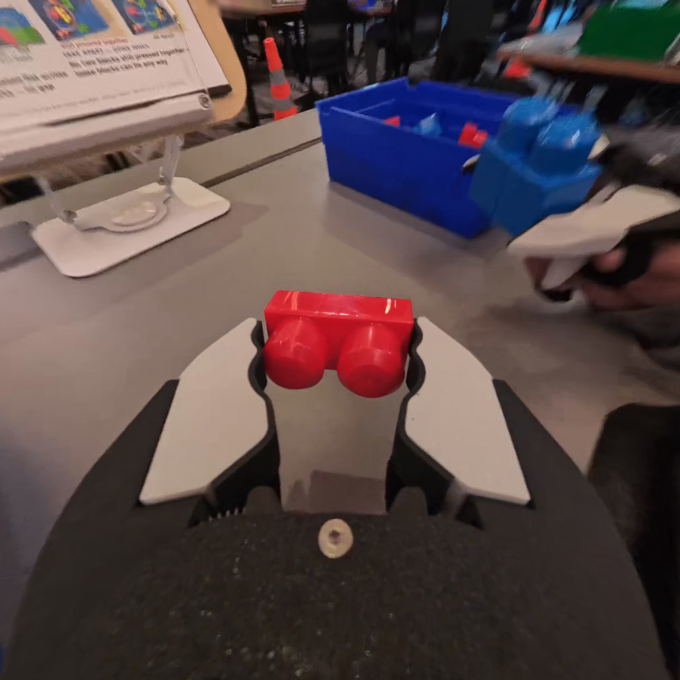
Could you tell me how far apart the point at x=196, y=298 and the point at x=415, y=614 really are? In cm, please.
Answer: 32.6
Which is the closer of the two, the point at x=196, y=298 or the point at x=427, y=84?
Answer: point at x=196, y=298
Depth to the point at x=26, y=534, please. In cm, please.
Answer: 18.1
